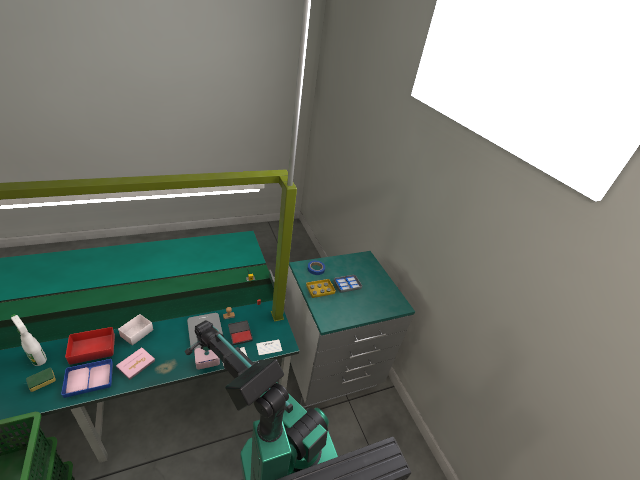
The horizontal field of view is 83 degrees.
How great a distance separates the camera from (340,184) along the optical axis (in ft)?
10.52

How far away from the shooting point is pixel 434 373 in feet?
7.42

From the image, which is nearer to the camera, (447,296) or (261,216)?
(447,296)

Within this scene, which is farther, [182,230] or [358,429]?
[182,230]

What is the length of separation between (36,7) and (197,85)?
43.95 inches

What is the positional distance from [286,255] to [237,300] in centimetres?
57.5

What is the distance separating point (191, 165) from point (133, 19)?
123.8 cm

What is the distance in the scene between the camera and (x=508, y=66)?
4.937 feet

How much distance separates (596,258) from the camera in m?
1.30

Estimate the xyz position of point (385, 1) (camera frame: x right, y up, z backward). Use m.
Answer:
(0.416, 1.516, -2.285)

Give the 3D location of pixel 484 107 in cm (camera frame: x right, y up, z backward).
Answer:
(75.1, 60.5, -164.1)

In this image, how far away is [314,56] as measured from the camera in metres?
3.29

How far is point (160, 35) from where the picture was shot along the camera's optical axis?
278.6 centimetres

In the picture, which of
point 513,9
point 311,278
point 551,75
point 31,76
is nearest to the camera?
point 551,75

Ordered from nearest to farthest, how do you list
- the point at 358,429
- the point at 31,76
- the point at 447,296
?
the point at 447,296, the point at 358,429, the point at 31,76

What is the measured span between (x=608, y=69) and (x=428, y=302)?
1446mm

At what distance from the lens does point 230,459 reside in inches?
85.41

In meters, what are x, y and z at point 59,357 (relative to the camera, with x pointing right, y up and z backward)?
(-1.267, -0.571, -1.749)

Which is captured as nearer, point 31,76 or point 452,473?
point 452,473

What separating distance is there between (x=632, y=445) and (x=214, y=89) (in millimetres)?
3445

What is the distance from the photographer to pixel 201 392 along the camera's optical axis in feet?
8.12

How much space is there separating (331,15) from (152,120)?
176.5cm

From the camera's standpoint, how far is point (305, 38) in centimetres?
126.1
